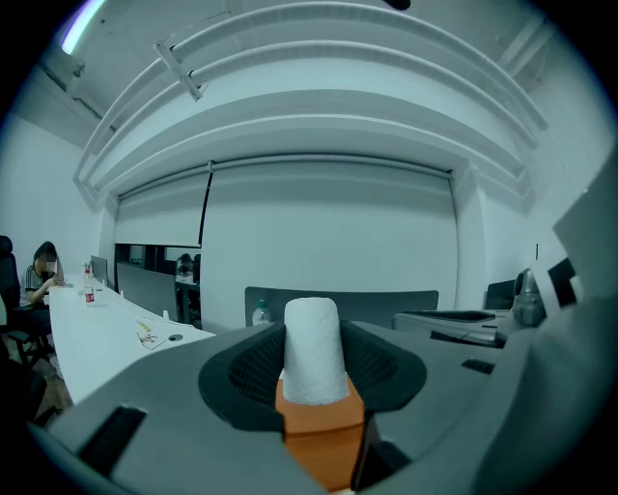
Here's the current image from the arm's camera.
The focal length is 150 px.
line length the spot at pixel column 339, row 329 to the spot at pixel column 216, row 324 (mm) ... 1092
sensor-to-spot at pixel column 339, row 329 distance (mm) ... 97
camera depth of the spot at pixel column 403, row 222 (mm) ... 791
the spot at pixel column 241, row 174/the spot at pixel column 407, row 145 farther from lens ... spot at pixel column 241, row 174
